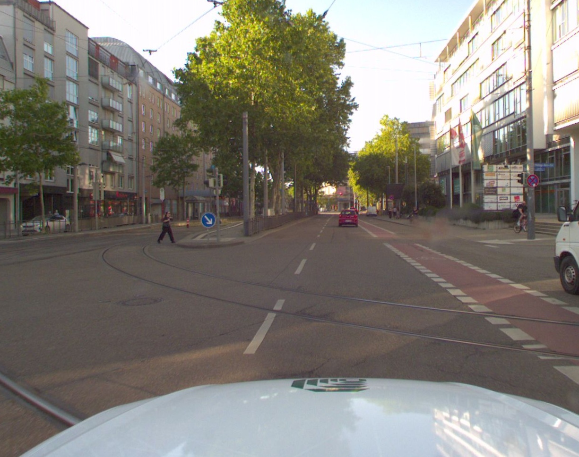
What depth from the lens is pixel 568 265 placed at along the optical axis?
7.97 m

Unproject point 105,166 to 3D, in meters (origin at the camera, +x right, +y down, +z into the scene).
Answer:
(-23.80, -8.08, 61.57)

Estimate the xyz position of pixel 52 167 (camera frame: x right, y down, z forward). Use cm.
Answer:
(-1422, -368, 2878)

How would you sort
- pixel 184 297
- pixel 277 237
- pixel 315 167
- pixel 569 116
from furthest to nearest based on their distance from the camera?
pixel 315 167, pixel 569 116, pixel 277 237, pixel 184 297

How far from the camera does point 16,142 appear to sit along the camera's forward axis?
29319 millimetres

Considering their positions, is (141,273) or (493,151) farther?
(493,151)

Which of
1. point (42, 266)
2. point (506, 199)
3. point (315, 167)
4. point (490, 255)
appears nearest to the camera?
point (42, 266)

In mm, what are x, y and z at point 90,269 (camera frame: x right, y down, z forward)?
(-5296, 1059, 12849)

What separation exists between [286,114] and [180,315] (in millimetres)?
20227

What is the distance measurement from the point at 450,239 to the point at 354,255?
9298 mm

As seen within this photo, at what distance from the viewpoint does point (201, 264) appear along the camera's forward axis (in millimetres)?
13326

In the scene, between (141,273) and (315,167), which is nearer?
(141,273)

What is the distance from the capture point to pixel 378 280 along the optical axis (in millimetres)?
9621

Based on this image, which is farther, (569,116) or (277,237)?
(569,116)

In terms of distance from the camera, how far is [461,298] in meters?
7.58

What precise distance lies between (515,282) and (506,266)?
298cm

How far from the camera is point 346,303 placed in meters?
7.42

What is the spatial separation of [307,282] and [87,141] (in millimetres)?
55580

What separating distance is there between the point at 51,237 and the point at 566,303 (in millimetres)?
27962

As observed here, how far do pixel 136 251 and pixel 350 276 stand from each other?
10490 mm

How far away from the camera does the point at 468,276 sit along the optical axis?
32.4 feet

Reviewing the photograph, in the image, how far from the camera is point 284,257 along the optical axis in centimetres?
1436

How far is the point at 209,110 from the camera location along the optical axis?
25954 millimetres
